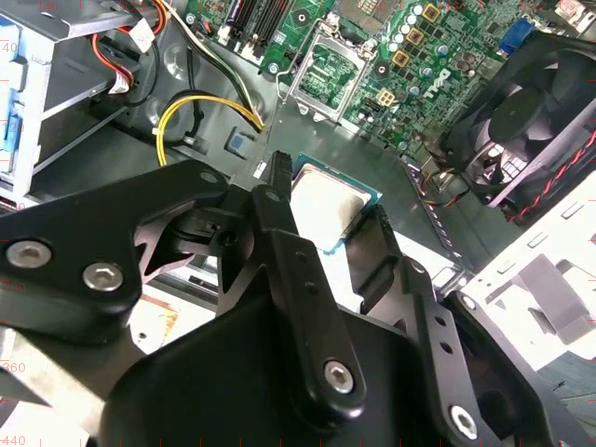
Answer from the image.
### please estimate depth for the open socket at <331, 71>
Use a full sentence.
From where the picture was taken, the open socket at <331, 71> is about 30.1 cm away.

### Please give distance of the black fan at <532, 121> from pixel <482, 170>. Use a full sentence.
The black fan at <532, 121> and pixel <482, 170> sit about 3.9 cm from each other.

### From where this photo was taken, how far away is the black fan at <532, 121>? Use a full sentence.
The black fan at <532, 121> appears at a camera distance of 20.4 cm.

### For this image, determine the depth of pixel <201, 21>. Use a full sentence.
The depth of pixel <201, 21> is 27.1 cm.

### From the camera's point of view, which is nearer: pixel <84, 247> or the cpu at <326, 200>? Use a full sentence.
Between the cpu at <326, 200> and pixel <84, 247>, the nearer to the camera turns out to be pixel <84, 247>.

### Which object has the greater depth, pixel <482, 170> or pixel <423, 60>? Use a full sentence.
Comparing pixel <423, 60> and pixel <482, 170>, the more distant object is pixel <423, 60>.

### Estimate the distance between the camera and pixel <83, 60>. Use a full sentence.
The scene depth at pixel <83, 60> is 25.7 cm.

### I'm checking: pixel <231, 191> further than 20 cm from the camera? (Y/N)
N

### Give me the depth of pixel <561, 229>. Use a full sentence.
By my estimate, pixel <561, 229> is 19.1 cm from the camera.

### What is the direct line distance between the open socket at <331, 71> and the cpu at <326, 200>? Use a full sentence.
Measured point to point, the open socket at <331, 71> and the cpu at <326, 200> are 19.4 cm apart.

